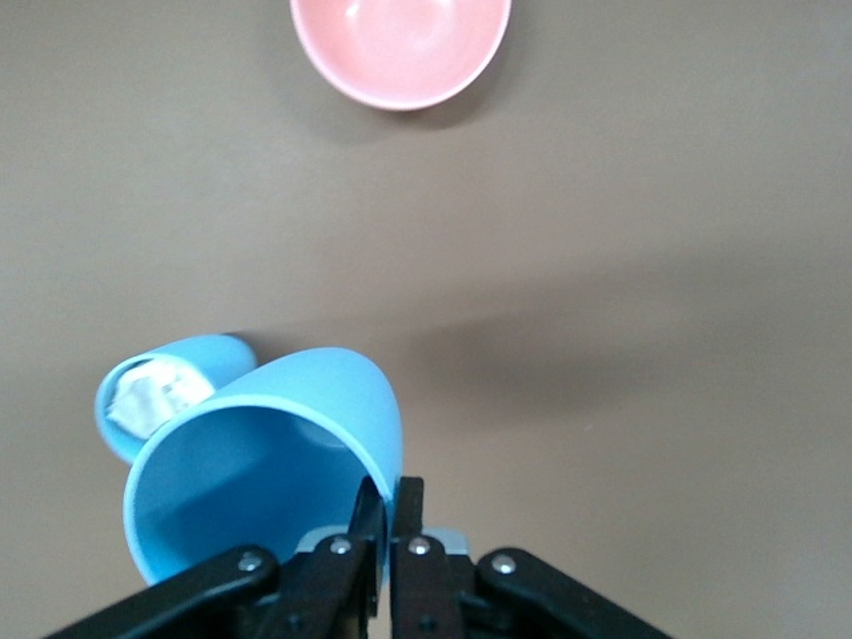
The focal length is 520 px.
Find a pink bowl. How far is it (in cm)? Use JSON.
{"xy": [394, 53], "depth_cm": 36.0}
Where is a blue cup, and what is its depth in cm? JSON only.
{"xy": [261, 465], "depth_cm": 21.3}
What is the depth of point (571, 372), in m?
0.42
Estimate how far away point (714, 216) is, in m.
0.40
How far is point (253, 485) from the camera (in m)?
0.20
